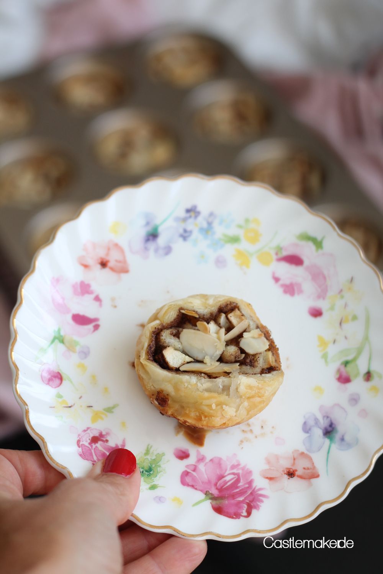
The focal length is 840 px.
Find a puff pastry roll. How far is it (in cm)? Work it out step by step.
Location: (208, 361)
Opposite edges: (138, 338), (279, 385)
Span in pixels = sqrt((279 - 138)^2 + (385 - 338)^2) = 149 px
Physical span ≈ 6.4 cm
Distance = focal length * physical span / span in pixels = 840 * 6.4 / 149 = 36.1 cm
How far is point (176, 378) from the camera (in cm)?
35.1
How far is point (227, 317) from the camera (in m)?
0.368
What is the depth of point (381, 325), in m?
0.371
